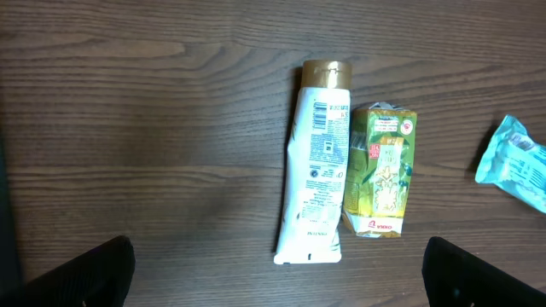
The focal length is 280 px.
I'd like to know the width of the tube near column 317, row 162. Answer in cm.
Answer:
roughly 6.1 cm
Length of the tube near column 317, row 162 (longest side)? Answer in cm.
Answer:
It's about 20.5 cm long.
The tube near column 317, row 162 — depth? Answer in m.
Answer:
Roughly 0.270 m.
